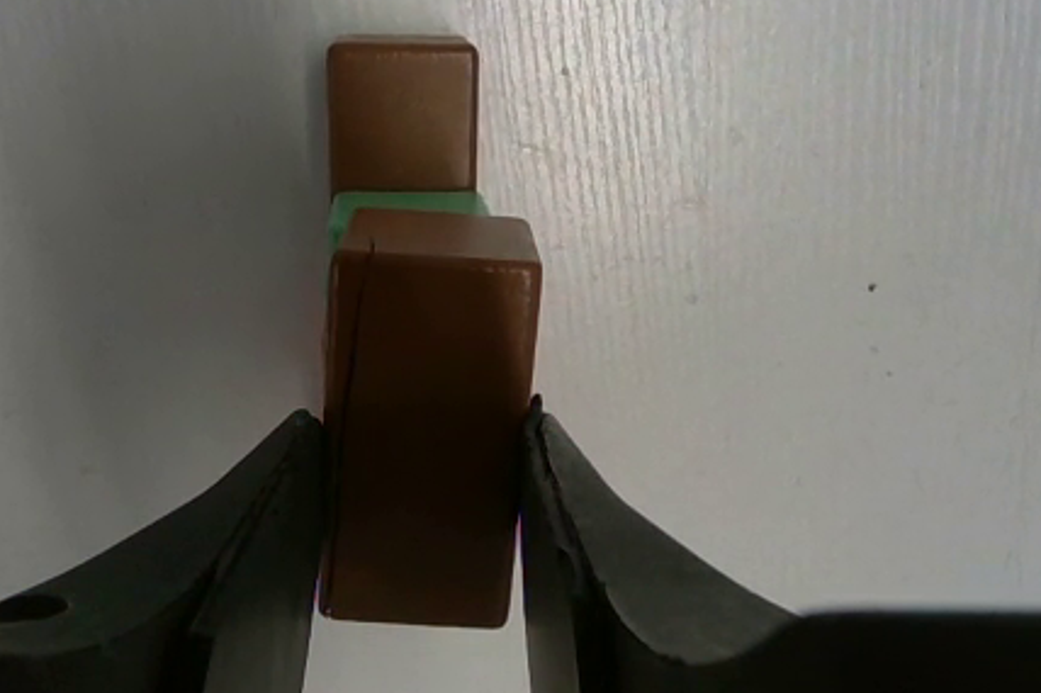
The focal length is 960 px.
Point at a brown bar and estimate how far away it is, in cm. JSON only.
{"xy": [436, 373], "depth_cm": 13.3}
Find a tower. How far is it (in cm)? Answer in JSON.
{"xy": [404, 113], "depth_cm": 18.8}
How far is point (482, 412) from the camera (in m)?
0.14
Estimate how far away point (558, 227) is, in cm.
22.9
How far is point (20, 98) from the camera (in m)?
0.21
